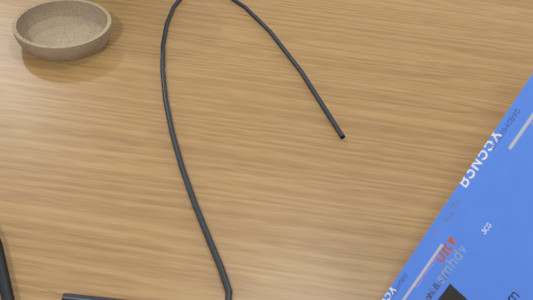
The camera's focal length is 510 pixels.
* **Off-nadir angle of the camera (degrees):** 46
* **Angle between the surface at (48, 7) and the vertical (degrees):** 8
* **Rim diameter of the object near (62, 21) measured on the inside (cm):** 6.2
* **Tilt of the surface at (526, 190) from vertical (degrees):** 16
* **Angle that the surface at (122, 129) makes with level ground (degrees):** 0
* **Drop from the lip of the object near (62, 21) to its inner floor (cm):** 1.1
